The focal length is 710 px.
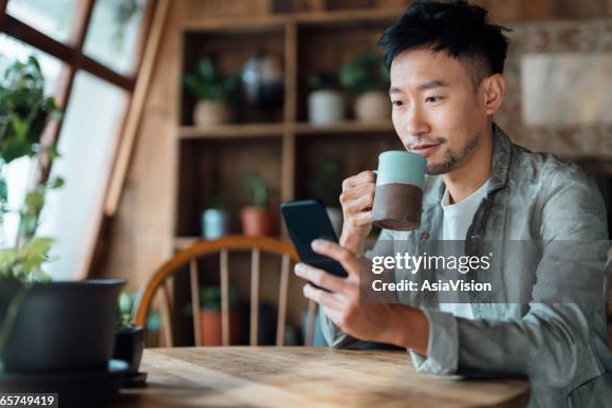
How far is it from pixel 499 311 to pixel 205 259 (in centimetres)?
252

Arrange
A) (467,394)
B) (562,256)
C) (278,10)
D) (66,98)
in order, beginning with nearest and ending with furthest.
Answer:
(467,394) < (562,256) < (66,98) < (278,10)

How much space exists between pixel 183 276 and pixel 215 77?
1.03 meters

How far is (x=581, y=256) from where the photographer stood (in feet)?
3.98

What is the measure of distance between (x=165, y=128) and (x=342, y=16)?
1.14 metres

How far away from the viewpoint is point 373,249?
169cm

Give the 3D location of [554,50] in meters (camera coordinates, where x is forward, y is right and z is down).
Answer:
(3.43, 1.21, -0.75)

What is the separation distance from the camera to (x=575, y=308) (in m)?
1.12

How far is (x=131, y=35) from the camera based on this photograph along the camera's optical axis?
12.2ft

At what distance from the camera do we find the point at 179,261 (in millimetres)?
1855

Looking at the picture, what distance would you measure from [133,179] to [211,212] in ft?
1.93

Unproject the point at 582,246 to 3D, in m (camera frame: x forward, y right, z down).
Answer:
(1.23, 0.48, 0.07)

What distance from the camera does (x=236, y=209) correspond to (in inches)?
151

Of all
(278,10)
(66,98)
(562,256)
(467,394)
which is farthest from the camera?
(278,10)

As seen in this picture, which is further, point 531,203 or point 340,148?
point 340,148

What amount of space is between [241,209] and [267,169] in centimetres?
26

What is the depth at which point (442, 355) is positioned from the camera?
1.02 meters

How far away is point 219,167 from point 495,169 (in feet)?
8.28

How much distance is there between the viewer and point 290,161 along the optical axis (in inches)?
138

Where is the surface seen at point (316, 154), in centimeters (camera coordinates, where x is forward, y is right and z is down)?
(375, 6, -26)

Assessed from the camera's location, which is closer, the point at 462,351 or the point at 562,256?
the point at 462,351

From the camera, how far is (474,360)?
3.36 ft

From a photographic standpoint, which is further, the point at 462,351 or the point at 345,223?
the point at 345,223
